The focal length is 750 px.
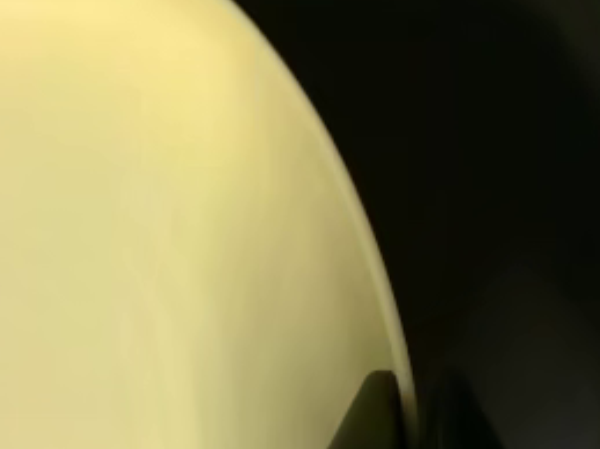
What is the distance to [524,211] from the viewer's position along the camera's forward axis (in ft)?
0.690

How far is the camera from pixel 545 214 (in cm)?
20.9

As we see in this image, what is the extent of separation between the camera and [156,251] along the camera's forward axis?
131 mm

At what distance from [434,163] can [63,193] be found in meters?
0.116

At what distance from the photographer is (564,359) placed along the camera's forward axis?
200mm

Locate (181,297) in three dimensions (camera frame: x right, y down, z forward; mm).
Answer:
(-19, 12, 129)

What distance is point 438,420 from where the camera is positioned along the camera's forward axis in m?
0.081

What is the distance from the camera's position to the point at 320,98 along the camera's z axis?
23.1cm

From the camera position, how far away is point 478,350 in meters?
0.205

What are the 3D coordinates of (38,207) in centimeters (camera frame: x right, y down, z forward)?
(-4.5, -0.3, 13.8)

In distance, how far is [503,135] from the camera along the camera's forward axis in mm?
216

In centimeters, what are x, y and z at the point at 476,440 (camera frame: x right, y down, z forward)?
(1.8, 2.2, 7.8)

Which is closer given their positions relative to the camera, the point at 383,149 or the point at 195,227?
the point at 195,227

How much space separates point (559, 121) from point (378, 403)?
0.502 ft

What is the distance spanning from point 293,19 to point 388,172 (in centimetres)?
6.0

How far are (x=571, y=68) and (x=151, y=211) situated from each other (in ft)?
0.469

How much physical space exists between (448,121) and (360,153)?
28 mm

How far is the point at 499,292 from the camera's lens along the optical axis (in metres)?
0.207
